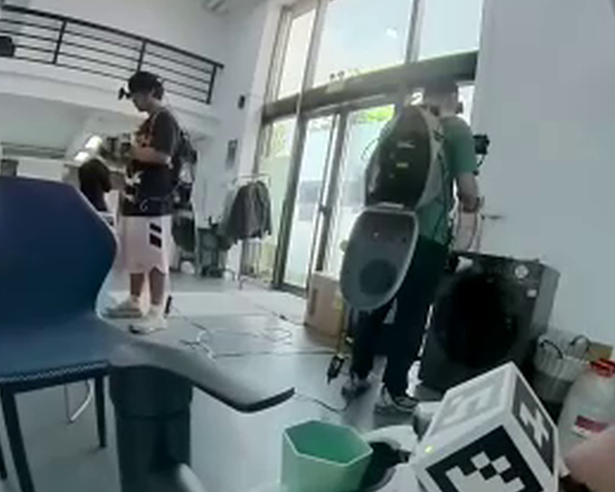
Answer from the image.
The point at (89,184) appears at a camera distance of 4.63m.
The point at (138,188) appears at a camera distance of 2.25m.
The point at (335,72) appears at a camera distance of 4.64m.
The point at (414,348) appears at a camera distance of 1.62m.
